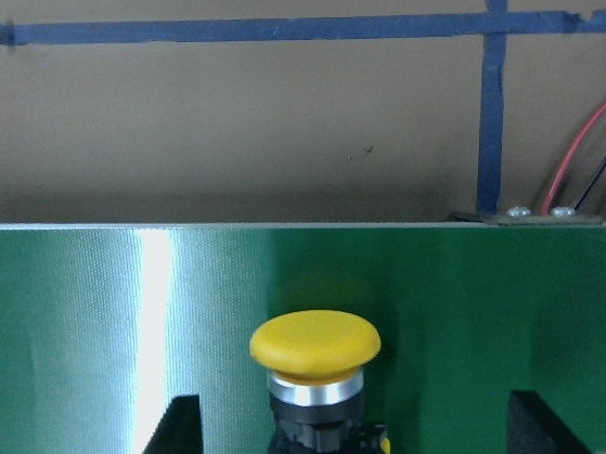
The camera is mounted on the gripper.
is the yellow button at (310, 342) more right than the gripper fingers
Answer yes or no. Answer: No
